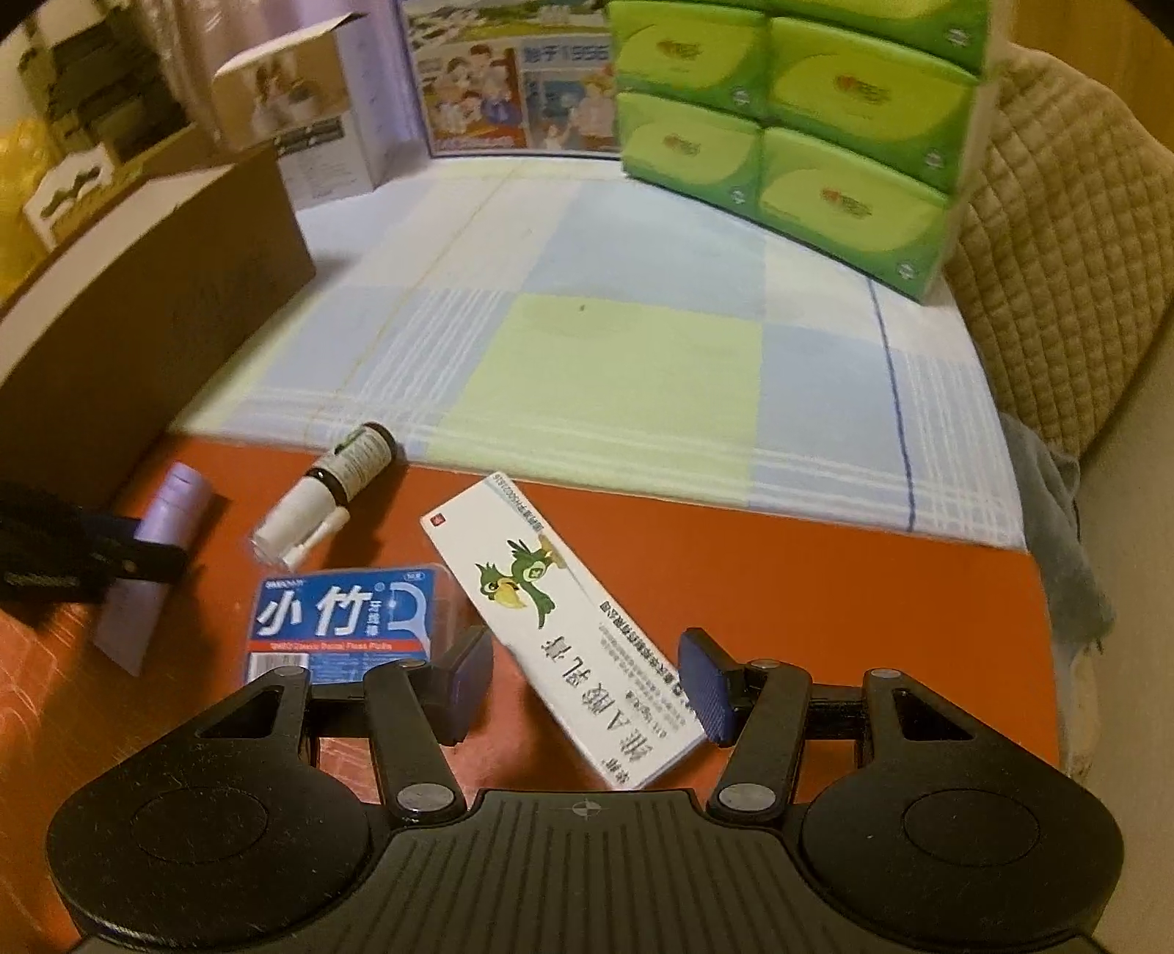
Which direction, left or right, would you tug the spray bottle at pixel (331, 492) to get it nearer the middle of the image? Right
If an object sitting exactly at the photo's centre swapped places with the floss-pick case at pixel (345, 617), which way would that object move, right or left? Left
If every pixel's y were replaced by height minus y, which side would the spray bottle at pixel (331, 492) land on, left or right? Left
